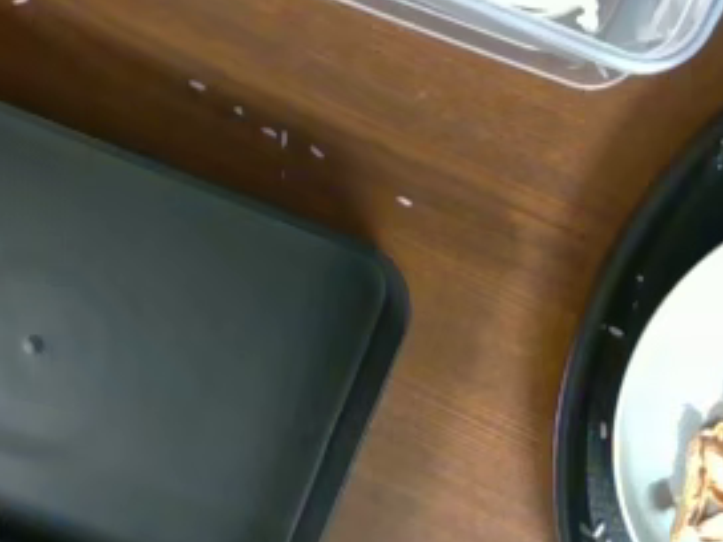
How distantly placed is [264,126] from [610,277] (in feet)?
0.486

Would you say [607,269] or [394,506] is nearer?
[607,269]

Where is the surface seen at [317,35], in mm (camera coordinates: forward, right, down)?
(338, -17, -94)

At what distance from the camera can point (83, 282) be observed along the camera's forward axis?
0.356 m

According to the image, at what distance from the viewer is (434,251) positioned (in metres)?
0.347

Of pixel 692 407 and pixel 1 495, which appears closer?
pixel 692 407

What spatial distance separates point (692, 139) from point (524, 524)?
17.1cm

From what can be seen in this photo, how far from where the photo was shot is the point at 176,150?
34.9cm

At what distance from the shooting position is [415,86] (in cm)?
33.8

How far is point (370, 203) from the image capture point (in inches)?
13.64

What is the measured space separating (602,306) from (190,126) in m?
0.177

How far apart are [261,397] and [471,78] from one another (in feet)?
0.503

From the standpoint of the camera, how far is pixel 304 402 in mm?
357

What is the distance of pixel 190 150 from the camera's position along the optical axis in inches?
13.74

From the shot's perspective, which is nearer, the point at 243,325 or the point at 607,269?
the point at 607,269

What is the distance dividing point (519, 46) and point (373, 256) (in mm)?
100

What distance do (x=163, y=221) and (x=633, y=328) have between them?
191 millimetres

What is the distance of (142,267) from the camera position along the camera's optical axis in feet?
1.160

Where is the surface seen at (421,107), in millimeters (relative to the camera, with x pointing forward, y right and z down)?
(339, 24, -65)

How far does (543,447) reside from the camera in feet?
1.166

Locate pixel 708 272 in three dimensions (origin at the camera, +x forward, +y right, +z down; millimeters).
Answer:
(324, 133, 1)
